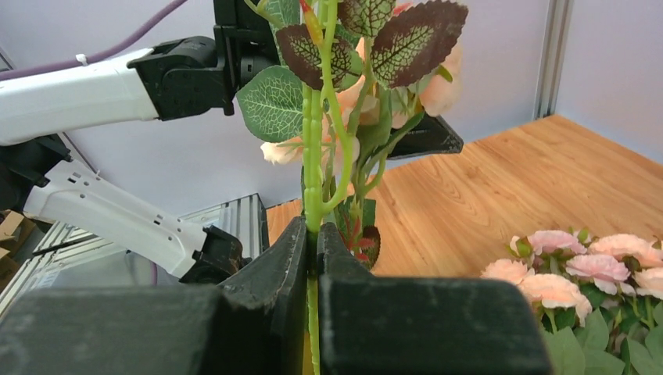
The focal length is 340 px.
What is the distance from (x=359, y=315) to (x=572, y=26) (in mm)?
879

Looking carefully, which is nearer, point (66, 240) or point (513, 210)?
point (513, 210)

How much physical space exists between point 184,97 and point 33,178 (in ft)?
0.68

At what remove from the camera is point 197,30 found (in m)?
0.60

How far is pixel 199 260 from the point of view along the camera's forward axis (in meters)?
0.44

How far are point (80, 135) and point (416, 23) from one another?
2.512 feet

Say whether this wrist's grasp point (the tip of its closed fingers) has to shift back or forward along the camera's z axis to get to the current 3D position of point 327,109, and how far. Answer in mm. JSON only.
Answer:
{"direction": "back", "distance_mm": 32}

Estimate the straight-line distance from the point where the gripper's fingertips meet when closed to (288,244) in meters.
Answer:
0.04

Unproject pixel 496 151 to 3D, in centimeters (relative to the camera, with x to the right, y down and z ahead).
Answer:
(36.2, -7.4, 71.7)

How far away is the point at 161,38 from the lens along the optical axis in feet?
1.94

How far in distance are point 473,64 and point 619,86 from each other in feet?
0.86

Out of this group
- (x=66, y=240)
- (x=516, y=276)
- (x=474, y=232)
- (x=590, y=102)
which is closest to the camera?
(x=516, y=276)

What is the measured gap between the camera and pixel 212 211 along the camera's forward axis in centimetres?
79.8

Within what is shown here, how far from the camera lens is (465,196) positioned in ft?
2.07

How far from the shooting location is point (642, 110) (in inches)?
23.27

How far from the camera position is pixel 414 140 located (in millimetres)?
297

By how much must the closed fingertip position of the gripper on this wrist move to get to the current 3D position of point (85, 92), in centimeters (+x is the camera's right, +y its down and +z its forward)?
(-21.7, -10.4, 15.6)

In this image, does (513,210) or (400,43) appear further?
(513,210)

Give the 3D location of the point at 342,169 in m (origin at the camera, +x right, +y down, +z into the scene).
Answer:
(0.006, -0.006, 0.133)

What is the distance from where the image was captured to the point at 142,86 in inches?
11.73

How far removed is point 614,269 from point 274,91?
463 mm

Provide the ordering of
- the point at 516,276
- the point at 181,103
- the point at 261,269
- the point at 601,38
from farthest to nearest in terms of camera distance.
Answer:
1. the point at 601,38
2. the point at 516,276
3. the point at 181,103
4. the point at 261,269

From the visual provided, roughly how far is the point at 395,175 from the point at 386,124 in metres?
0.60

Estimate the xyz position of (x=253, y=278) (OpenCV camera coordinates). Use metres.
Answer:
(-0.018, 0.023, 0.081)

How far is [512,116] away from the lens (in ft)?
2.69

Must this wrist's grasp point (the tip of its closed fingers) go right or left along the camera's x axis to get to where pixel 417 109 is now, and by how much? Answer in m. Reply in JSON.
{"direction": "right", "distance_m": 0.048}

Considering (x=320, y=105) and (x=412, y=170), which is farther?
(x=412, y=170)
